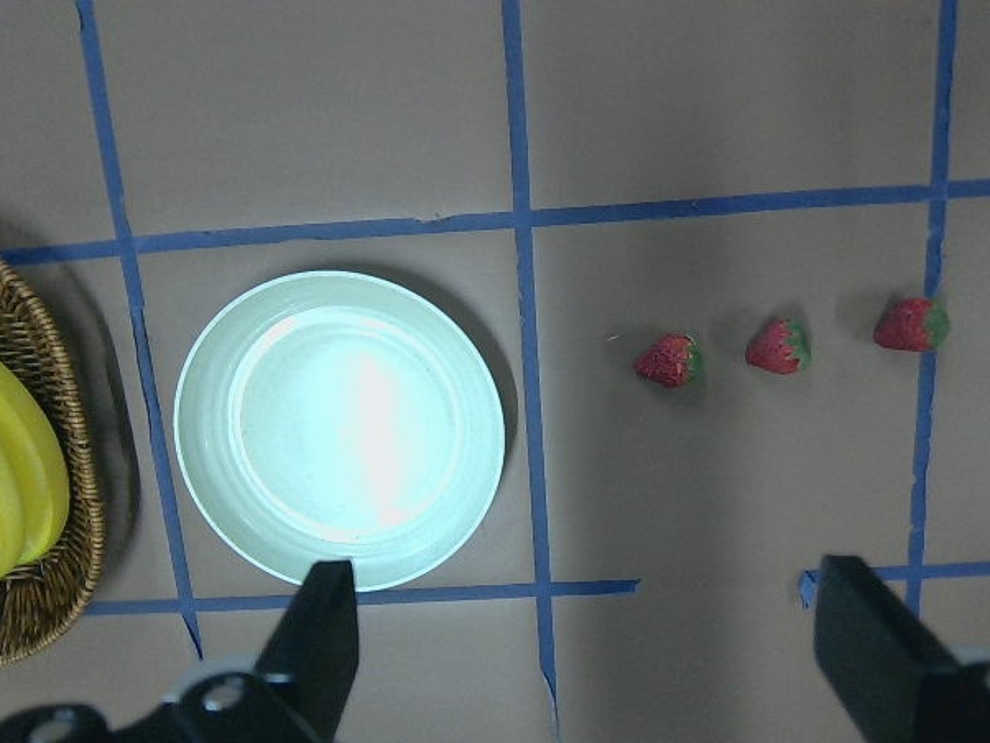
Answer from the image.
Only counting the approach direction, the strawberry near 916,324 is forward of the fingertip plane by 28.1 centimetres.
The separation between the fingertips and the plate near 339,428 measures 33.8 centimetres.
Lining up the fingers on the strawberry near 916,324 means moving them 19.7 centimetres to the right and 2.0 centimetres up.
